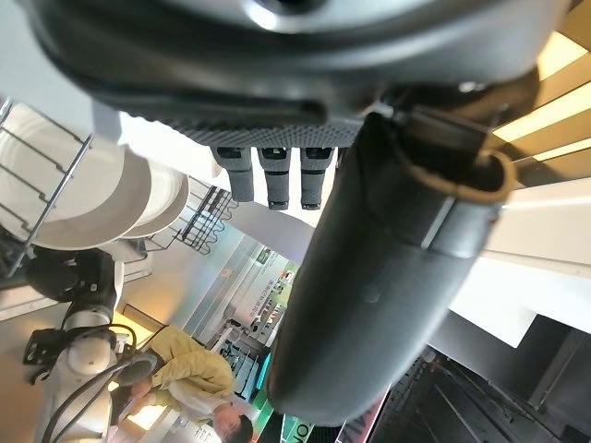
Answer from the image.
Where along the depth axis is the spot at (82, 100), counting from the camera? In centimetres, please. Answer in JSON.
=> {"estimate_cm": 13.4}
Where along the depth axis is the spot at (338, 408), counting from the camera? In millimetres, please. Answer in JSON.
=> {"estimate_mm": 67}
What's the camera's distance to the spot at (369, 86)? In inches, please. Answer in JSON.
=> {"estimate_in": 2.0}
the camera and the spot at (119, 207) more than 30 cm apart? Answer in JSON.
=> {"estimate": true}
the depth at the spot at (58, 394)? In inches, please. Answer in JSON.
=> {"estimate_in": 13.0}
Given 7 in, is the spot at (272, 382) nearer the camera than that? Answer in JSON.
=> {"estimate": true}
